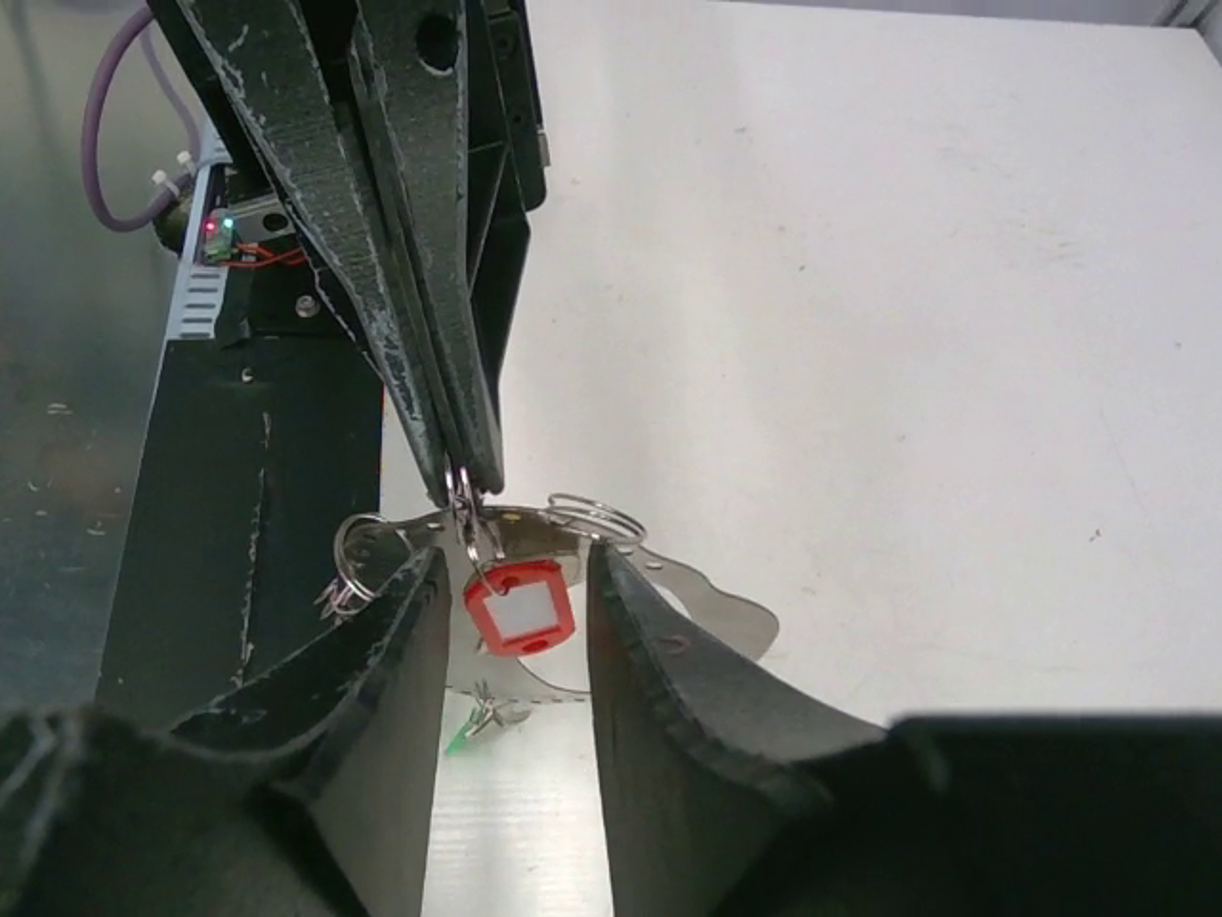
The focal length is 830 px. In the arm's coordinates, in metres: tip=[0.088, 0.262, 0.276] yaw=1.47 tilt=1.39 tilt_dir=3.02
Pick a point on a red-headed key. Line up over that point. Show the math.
Red-headed key: at (520, 612)
Going straight down, the gripper lands at: (506, 619)
Gap right in the picture ≈ 0.003 m
Gap up in the picture ≈ 0.001 m
Picture right, in the arm's axes = (cos(yaw), sin(yaw)) = (cos(1.47), sin(1.47)) = (0.101, 0.995)
Picture up, in the arm's axes = (-sin(yaw), cos(yaw)) = (-0.995, 0.101)
Move = gap right × picture right + gap up × picture up = 0.003 × (0.101, 0.995) + 0.001 × (-0.995, 0.101) = (-0.001, 0.003) m
Goal = tip + move = (0.088, 0.262) + (-0.001, 0.003) = (0.087, 0.265) m
Length of the move = √((-0.001)² + 0.003²) = 0.003 m
Already lined up (within 0.02 m)? 0.003 < 0.02, so yes
